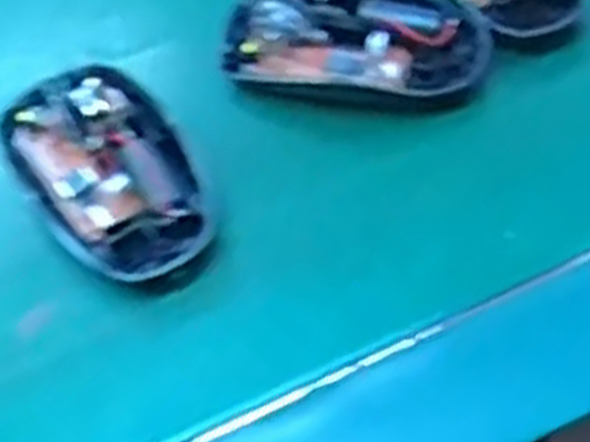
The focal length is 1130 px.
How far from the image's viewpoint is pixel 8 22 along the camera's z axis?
1.220 m

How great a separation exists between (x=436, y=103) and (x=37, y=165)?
0.506ft

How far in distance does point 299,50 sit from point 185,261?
4.15 inches

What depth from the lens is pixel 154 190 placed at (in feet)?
1.357

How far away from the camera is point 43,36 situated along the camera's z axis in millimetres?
1256

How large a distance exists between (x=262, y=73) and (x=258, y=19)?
2.1 cm

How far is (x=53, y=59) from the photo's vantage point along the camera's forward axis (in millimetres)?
1250

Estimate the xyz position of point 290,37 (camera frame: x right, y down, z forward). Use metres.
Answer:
(-0.001, -0.073, 0.451)

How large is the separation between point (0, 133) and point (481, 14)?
0.630ft

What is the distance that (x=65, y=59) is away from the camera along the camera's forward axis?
1.262 meters

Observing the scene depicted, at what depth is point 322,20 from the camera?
1.504 ft

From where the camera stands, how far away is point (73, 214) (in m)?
0.422

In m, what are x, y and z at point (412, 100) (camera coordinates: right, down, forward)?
(0.046, -0.047, 0.433)

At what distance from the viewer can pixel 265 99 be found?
45.1 cm

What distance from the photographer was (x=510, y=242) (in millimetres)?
525

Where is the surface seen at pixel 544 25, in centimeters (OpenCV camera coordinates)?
(10.1, -8.0, 45.0)
